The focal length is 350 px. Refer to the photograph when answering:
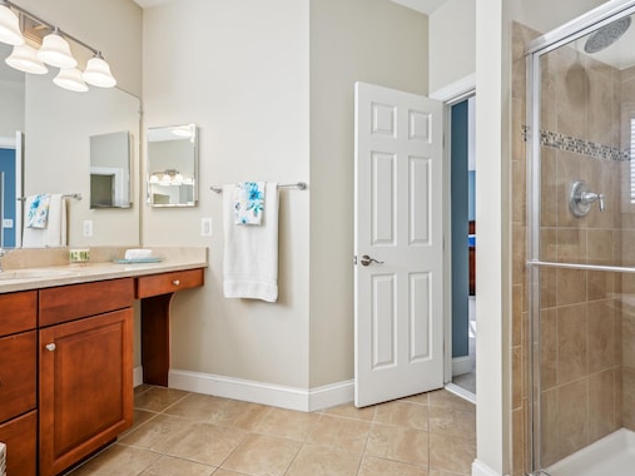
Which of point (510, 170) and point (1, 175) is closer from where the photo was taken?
point (510, 170)

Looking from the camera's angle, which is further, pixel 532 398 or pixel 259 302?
pixel 259 302

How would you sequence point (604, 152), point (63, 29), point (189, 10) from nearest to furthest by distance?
point (604, 152)
point (63, 29)
point (189, 10)

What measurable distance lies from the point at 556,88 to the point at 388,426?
1856 millimetres

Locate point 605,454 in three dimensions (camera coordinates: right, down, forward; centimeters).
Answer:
(134, 101, 164)

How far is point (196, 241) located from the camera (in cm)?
241

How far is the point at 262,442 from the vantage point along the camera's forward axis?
1.79m

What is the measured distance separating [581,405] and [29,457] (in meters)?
2.33

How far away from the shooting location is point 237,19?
2.32m

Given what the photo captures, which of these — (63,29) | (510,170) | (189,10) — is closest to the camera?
(510,170)

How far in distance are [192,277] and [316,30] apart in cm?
172

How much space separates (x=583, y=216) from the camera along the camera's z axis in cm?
161

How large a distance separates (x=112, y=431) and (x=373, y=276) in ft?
5.16

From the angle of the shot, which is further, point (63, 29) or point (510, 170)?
point (63, 29)

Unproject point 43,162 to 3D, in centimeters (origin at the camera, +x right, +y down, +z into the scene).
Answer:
(-149, -41, 192)

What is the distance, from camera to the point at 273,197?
7.03 feet

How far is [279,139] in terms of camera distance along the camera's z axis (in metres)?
2.21

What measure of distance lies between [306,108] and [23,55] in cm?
147

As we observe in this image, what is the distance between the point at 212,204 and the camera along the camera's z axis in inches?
93.2

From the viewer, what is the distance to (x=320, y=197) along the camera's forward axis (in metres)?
2.19

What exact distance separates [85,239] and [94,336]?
0.90 m

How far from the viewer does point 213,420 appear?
2.02 metres

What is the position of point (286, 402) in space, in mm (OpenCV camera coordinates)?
(-194, 1013, 2164)
